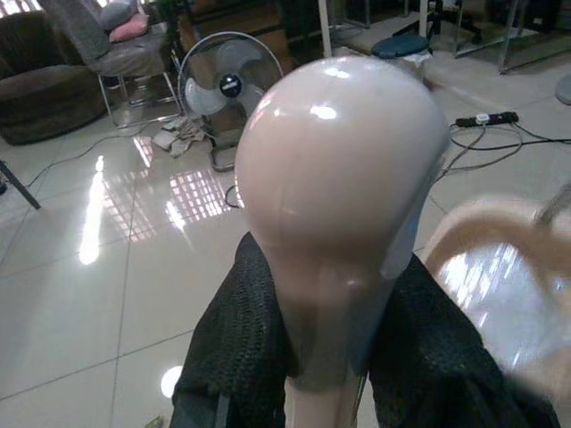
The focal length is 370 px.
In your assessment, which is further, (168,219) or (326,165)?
(168,219)

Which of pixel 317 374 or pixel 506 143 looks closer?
pixel 317 374

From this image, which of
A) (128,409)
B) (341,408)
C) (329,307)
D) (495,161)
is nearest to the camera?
(329,307)

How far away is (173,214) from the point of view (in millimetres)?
1327

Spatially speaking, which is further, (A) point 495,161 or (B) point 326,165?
(A) point 495,161

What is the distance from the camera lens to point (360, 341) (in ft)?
0.217

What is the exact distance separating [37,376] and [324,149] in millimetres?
1154

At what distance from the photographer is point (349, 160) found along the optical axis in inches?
2.37

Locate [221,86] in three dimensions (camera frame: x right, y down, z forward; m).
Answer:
(-0.253, -0.477, 1.353)

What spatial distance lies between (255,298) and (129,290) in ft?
3.746

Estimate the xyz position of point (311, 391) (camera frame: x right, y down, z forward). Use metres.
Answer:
(0.005, 0.039, 0.080)

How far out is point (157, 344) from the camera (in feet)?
3.031

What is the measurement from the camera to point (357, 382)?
0.080 metres

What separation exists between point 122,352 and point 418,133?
103.9 centimetres

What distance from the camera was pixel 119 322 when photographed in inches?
39.32

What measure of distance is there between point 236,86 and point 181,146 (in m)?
0.484

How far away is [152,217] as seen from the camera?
133.9 cm

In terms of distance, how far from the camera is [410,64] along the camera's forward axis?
1372 mm

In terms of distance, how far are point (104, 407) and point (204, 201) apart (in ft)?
2.376

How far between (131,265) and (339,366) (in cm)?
121.5

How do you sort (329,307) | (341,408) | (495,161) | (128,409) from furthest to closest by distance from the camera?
1. (495,161)
2. (128,409)
3. (341,408)
4. (329,307)

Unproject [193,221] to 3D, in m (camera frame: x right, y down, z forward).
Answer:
(-0.337, 0.024, 1.272)

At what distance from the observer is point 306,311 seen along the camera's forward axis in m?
0.060
